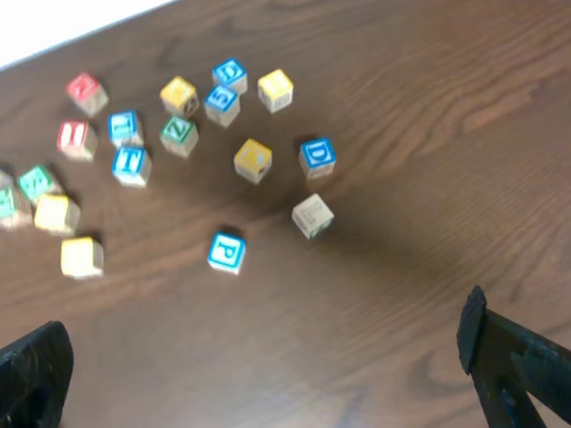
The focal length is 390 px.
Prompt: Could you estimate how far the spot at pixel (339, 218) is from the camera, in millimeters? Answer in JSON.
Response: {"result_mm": 420}

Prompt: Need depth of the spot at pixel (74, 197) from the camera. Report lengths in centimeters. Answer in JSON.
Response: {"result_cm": 41.3}

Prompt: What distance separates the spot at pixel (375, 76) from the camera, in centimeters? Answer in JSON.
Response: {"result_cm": 48.3}

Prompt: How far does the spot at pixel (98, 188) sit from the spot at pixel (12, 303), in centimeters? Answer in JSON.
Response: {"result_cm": 14.6}

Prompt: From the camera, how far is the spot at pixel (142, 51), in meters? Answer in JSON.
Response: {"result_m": 0.481}

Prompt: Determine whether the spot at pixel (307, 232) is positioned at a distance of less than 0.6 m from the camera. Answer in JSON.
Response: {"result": true}

